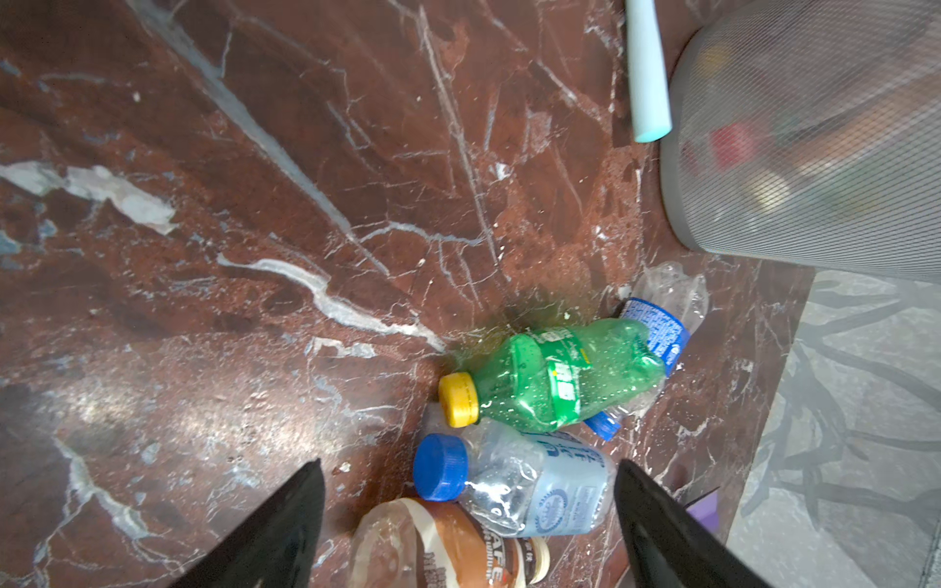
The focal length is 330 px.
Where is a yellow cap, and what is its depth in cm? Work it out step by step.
Position in the image: (456, 386)
Edges: (442, 405), (476, 393)
Span in pixels = sqrt((476 - 442)^2 + (405 - 393)^2) = 36 px
True span: about 2.1 cm
Depth = focal length * true span / span in pixels = 330 * 2.1 / 36 = 19.2 cm
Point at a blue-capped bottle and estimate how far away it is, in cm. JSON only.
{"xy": [531, 482], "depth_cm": 19.9}
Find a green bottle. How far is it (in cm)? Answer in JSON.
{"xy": [563, 372], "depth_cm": 20.3}
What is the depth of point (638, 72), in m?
0.249
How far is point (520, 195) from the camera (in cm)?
22.9
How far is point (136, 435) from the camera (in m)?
0.140
